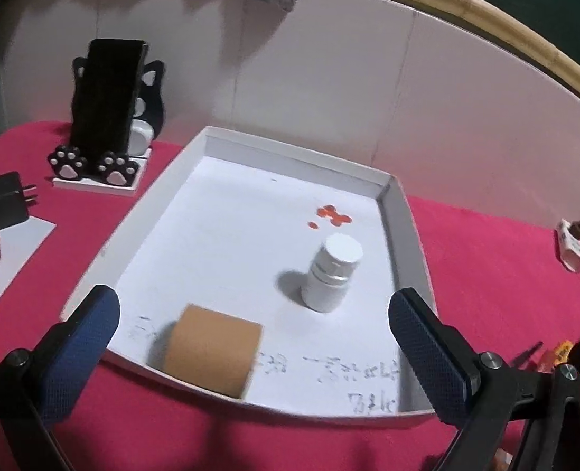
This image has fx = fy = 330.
the spot at column 456, row 137 distance from viewpoint: 39.8 cm
depth at the pale curved panel located at column 443, row 79: 34.9 cm
the spot at column 295, row 344 to the pale curved panel located at column 443, row 79 straight line: 35.6 cm
d(the cat-paw stand located at column 110, row 105, the shallow white cardboard tray located at column 409, row 229): 34.5 cm
true distance the spot at column 456, row 137 to the spot at column 483, row 37: 15.6 cm
shallower of the spot at column 483, row 37 and the cat-paw stand located at column 110, row 105: the cat-paw stand located at column 110, row 105
